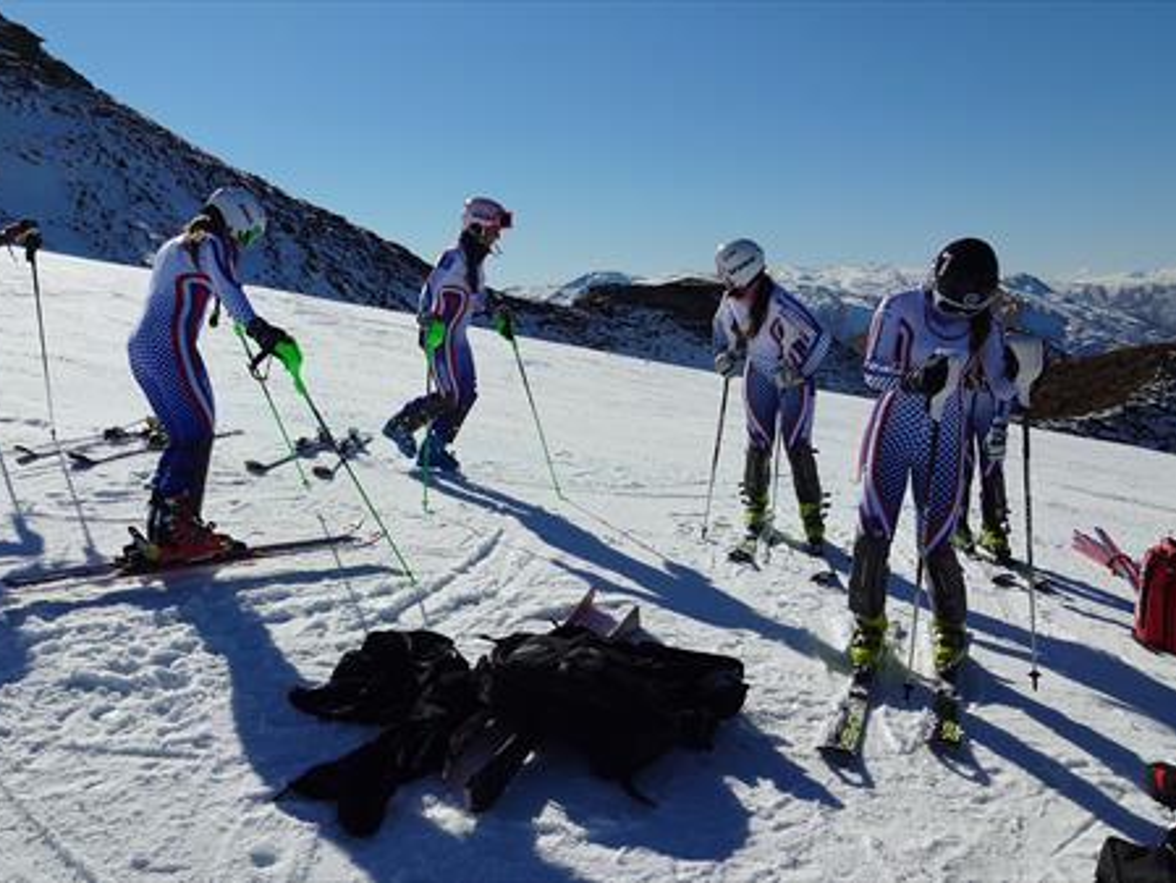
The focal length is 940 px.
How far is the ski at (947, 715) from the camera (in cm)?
462.5
